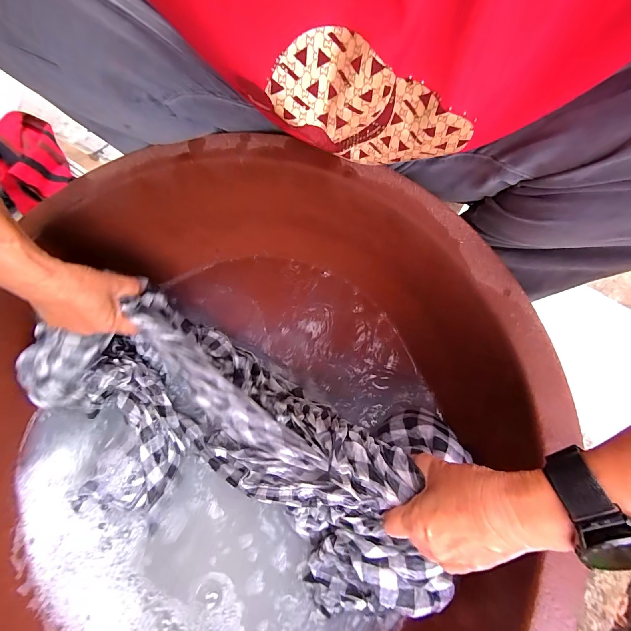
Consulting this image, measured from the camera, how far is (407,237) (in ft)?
1.11

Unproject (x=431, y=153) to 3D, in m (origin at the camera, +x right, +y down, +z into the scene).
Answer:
(0.081, -0.112, 0.211)

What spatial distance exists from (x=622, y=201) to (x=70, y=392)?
1.864ft

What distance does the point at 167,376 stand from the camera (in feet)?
1.47

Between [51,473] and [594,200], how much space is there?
64.1cm

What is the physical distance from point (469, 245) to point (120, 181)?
407mm

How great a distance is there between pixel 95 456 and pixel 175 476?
12.1 cm

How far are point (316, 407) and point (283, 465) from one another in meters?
0.07

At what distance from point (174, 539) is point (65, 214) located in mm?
425

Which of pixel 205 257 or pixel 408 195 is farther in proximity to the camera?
pixel 205 257

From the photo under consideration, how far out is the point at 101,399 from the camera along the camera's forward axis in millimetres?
412

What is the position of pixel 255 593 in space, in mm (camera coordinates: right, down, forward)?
(-70, 329, 353)

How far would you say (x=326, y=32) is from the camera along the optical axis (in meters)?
0.18

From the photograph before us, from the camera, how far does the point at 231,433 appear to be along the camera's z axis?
39.3 centimetres

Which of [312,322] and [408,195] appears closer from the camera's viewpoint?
[408,195]

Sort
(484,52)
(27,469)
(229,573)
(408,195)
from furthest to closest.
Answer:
(27,469) > (229,573) > (408,195) > (484,52)

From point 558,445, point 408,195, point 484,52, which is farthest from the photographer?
point 408,195

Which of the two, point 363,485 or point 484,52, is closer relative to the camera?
point 484,52

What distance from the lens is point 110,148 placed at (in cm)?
70.8

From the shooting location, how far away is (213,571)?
360mm

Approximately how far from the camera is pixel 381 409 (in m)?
0.42

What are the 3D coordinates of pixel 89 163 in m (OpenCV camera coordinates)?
(-0.512, -0.346, 0.697)

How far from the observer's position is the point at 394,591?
29.0 centimetres
